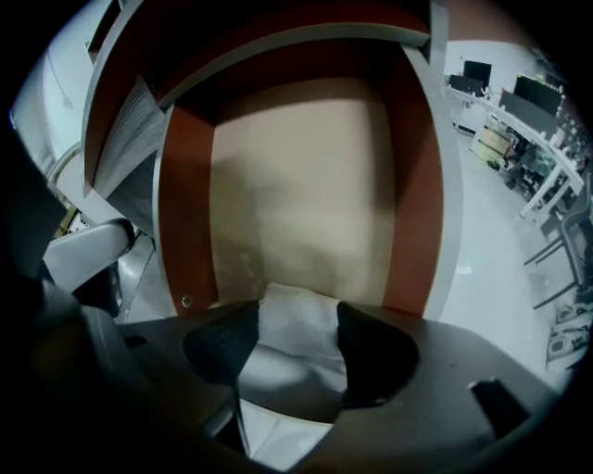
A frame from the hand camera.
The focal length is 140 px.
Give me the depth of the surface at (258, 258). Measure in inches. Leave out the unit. 4.9
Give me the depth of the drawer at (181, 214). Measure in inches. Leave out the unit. 4.1
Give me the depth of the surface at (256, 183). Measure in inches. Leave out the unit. 4.7
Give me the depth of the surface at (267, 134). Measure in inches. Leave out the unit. 4.4
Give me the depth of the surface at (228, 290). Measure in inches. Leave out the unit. 5.4
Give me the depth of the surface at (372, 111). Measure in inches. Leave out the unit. 3.4
